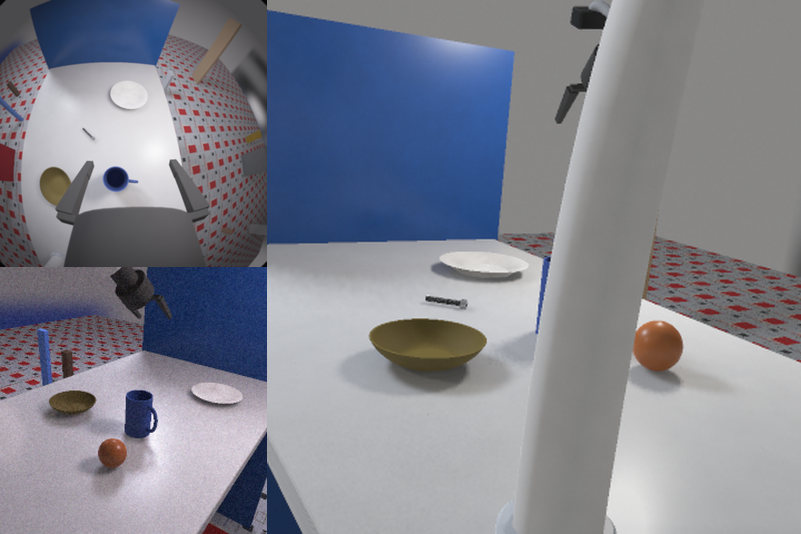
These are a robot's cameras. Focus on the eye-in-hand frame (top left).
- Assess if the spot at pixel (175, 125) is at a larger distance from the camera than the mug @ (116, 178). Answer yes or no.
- Yes.
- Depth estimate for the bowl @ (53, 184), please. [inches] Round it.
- 13 in.
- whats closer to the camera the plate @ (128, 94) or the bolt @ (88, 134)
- The bolt.
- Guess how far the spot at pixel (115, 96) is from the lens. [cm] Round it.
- 51 cm.
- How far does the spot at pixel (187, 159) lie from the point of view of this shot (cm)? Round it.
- 134 cm.
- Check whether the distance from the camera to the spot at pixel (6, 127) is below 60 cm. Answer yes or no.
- No.
